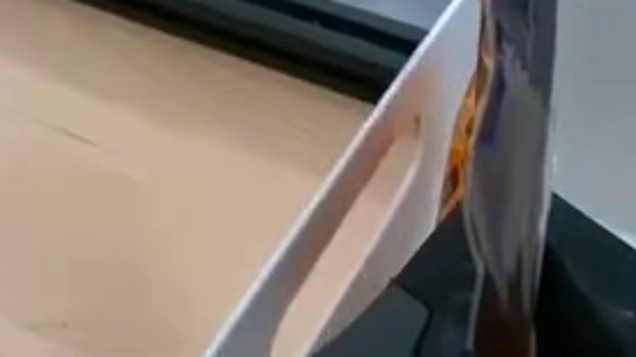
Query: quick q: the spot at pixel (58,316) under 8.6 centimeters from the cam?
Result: nope
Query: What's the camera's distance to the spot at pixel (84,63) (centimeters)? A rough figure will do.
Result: 26 centimeters
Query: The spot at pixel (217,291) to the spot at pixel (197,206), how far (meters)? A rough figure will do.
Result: 0.03 meters
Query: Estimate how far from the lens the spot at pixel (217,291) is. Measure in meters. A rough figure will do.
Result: 0.21 meters
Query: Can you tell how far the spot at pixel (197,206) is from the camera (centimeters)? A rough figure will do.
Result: 22 centimeters
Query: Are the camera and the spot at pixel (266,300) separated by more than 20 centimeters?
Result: nope
